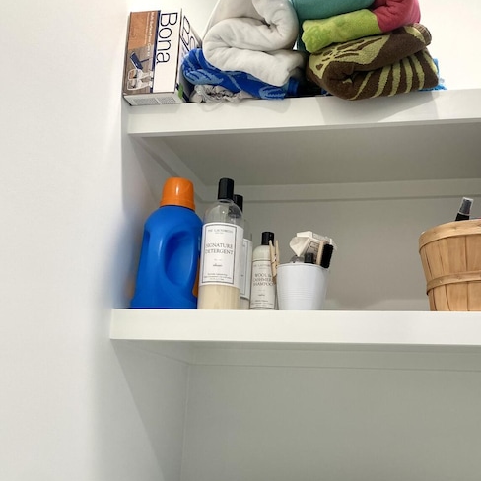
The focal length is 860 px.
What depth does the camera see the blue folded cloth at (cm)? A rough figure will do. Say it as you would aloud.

One hundred seventy-six centimetres

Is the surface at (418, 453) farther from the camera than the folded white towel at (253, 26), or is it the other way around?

The surface at (418, 453)

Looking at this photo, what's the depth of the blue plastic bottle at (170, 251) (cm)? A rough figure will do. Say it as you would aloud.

One hundred eighty-three centimetres

